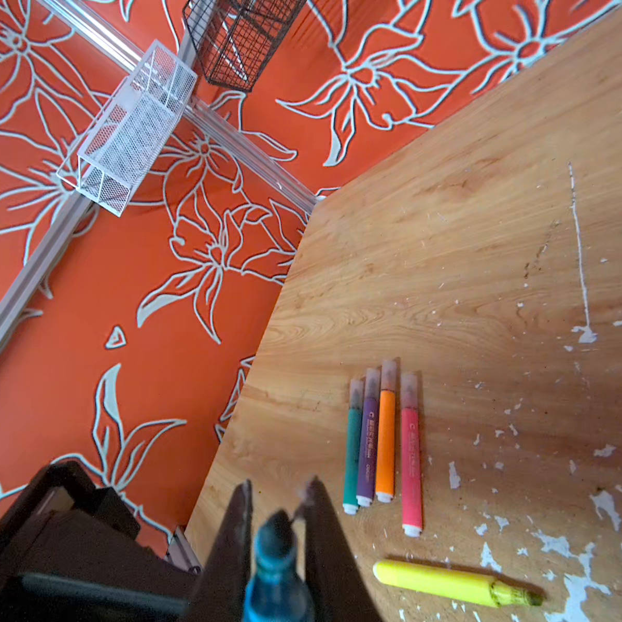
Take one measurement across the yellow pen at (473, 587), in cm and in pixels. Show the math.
True span: about 12.0 cm
Opposite edges: (373, 567), (542, 601)
Apparent span = sqrt((542 - 373)^2 + (601 - 567)^2) = 172 px
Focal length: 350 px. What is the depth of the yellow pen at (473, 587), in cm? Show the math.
Depth = focal length * true span / apparent span = 350 * 12.0 / 172 = 24.4 cm
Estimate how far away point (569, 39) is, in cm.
40.9
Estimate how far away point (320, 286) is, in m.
0.64
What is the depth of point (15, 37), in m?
0.63
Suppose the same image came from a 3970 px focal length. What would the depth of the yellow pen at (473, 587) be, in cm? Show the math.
Depth = focal length * true span / apparent span = 3970 * 12.0 / 172 = 277.0 cm
